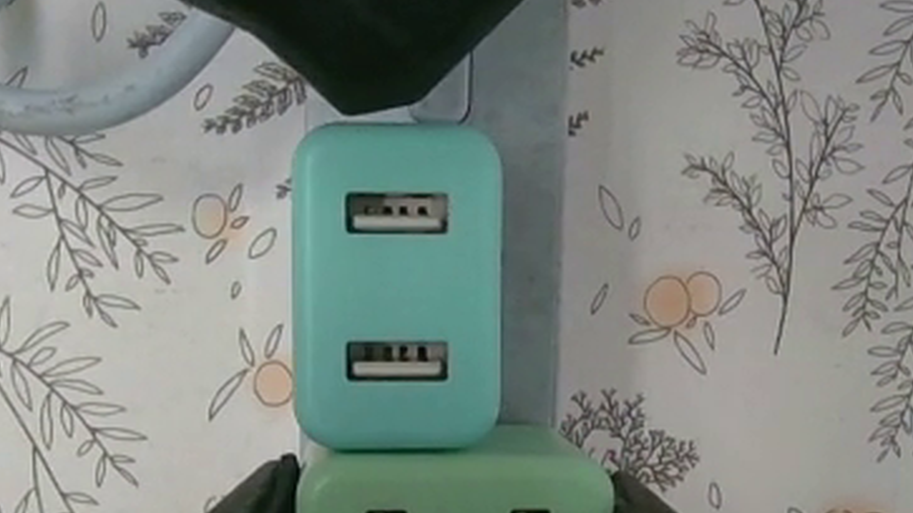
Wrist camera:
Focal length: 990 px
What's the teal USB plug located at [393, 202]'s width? 2.5cm
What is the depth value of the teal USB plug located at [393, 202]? 12.1cm
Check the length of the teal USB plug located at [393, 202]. 3.9cm
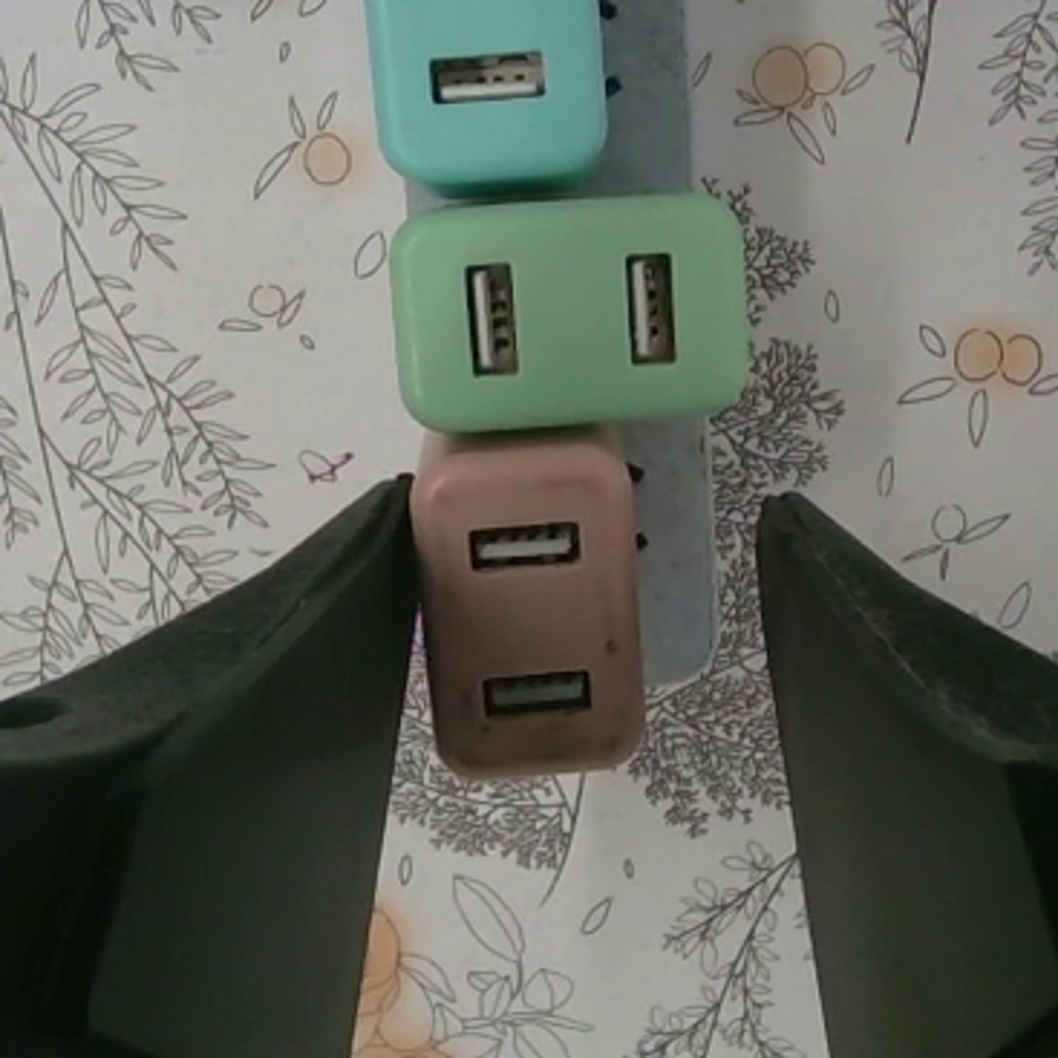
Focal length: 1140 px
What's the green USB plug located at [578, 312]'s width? 2.5cm
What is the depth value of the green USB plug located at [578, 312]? 12.7cm
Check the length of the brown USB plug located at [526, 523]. 4.1cm
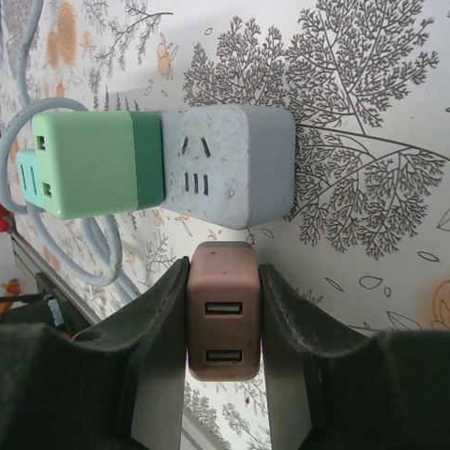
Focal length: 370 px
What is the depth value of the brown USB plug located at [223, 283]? 12.0cm
